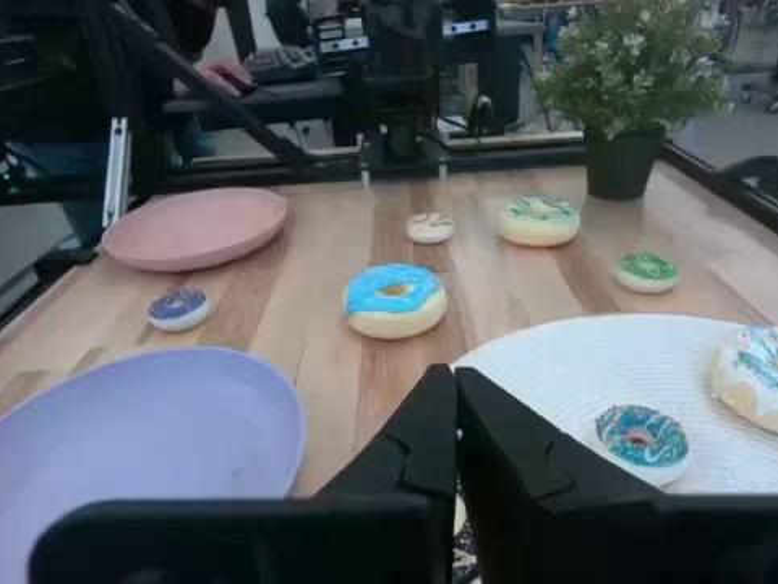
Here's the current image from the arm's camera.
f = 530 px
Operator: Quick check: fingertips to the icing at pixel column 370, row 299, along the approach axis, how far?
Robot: 0.286 metres
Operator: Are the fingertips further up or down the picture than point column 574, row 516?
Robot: up
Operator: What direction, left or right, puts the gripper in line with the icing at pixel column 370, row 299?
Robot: left
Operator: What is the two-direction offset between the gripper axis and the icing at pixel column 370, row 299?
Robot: left 0.036 metres, down 0.087 metres
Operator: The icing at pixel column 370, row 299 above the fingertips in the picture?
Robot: yes
